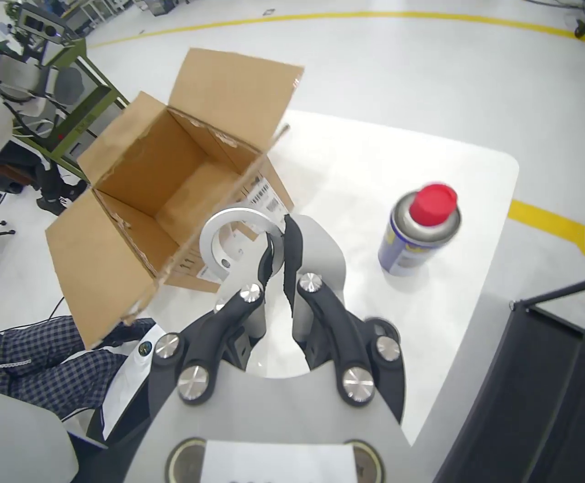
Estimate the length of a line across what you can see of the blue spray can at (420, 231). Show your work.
True span ≈ 6.3 cm
Opposite edges: (397, 202), (435, 251)
Span in the image = √((435 - 397)² + (251 - 202)²) = 62 px
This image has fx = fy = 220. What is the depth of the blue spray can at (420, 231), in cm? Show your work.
Distance = focal length · true span / span in the image = 220 · 6.3 / 62 = 22.4 cm
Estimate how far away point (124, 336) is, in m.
0.871
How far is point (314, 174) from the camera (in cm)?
47.1
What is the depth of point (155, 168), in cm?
48.3
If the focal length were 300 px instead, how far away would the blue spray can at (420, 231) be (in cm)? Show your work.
Distance = focal length · true span / span in the image = 300 · 6.3 / 62 = 30.5 cm
